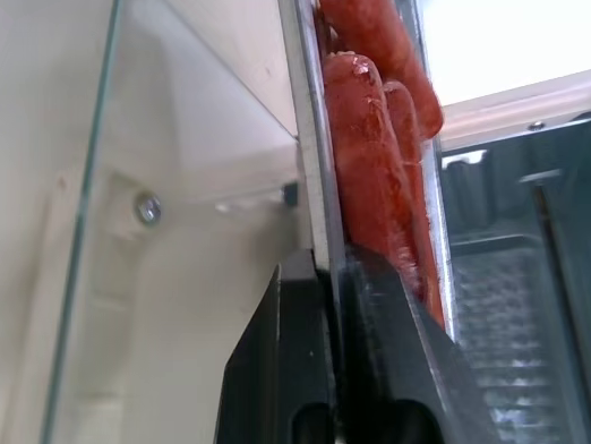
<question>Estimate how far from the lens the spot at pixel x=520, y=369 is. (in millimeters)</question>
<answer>Around 347mm.</answer>
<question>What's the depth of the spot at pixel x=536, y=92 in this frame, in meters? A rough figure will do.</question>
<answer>The spot at pixel x=536, y=92 sits about 0.23m away.</answer>
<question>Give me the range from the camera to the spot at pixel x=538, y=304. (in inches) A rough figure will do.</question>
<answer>It's about 14in away.</answer>
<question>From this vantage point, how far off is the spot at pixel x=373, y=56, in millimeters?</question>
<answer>Depth: 115mm.</answer>
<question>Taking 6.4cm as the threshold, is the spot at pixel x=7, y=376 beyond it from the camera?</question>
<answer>yes</answer>
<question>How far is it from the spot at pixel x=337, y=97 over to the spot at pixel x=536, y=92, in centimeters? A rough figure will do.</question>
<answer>That's roughly 19cm.</answer>
